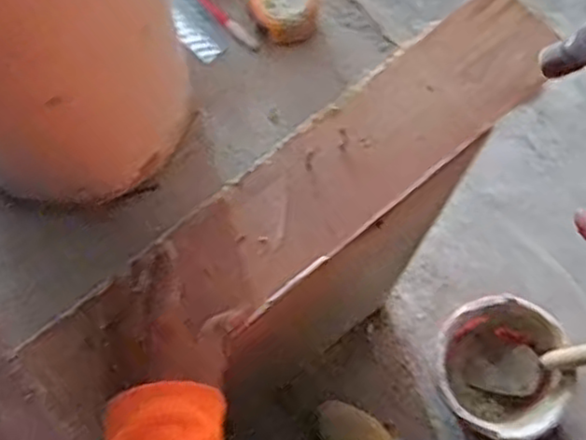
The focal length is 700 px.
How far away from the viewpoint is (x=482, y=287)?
141.1 cm

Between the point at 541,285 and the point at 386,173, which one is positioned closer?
the point at 386,173

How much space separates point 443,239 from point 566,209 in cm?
26.7

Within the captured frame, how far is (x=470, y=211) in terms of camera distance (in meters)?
1.449

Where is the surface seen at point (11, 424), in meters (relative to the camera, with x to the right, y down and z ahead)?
(-0.225, 0.163, 0.556)

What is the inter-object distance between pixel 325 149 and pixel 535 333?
2.605ft

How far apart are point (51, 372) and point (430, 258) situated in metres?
0.965

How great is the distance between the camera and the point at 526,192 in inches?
57.99

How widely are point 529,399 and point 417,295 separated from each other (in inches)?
11.27

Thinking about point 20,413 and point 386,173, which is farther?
point 386,173

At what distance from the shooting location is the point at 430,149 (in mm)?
626

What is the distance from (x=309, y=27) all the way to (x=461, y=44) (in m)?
0.139

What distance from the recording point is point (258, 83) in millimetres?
650

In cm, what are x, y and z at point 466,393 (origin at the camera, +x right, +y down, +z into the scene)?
(30.5, 30.6, 125.4)

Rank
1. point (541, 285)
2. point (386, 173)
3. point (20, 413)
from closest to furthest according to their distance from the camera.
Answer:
1. point (20, 413)
2. point (386, 173)
3. point (541, 285)

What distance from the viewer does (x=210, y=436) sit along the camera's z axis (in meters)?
0.464

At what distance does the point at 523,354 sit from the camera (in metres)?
1.258

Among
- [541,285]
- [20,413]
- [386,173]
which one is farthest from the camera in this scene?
[541,285]

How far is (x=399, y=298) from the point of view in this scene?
141.7 centimetres

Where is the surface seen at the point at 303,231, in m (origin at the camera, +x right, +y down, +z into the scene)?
(0.009, 0.010, 0.611)

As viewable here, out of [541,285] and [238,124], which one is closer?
[238,124]

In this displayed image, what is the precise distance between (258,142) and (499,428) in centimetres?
82.0

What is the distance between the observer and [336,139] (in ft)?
2.030
